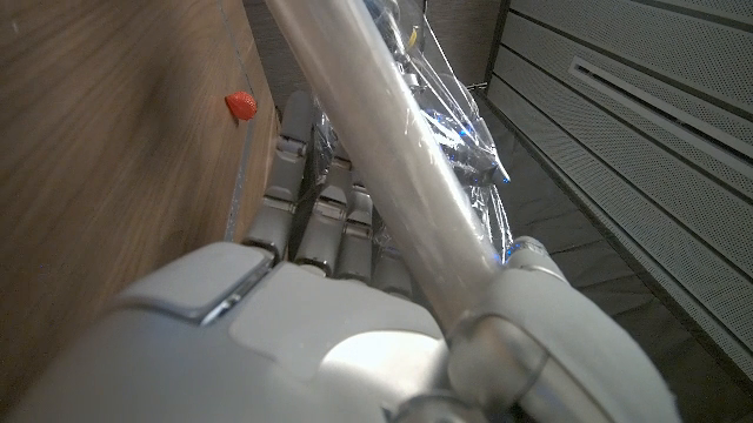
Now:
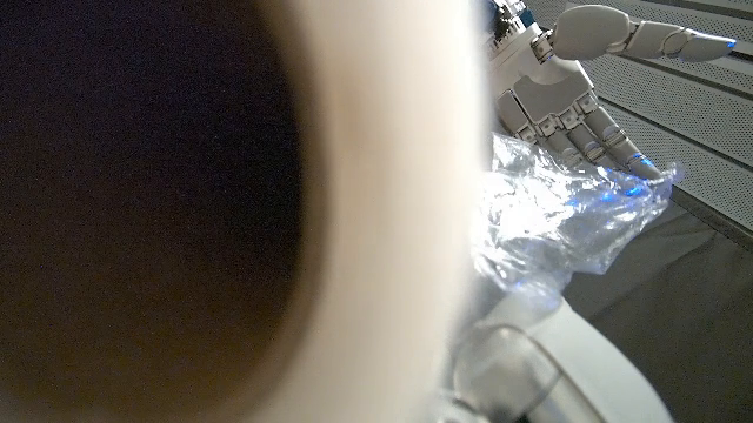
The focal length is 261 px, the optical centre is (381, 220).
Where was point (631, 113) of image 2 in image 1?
[614, 171]
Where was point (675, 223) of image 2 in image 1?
[623, 282]
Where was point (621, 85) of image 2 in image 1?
[610, 143]
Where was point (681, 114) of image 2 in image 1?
[657, 182]
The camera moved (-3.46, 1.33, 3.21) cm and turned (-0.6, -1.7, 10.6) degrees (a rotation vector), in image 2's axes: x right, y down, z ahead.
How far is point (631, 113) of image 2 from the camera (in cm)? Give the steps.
Match in image 1: (614, 171)
Lens distortion: small, but non-square pixels can throw off triangulation
Depth ≈ 112.8 cm
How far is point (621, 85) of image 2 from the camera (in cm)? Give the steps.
Match in image 1: (610, 143)
Lens distortion: small, but non-square pixels can throw off triangulation
Depth ≈ 112.2 cm
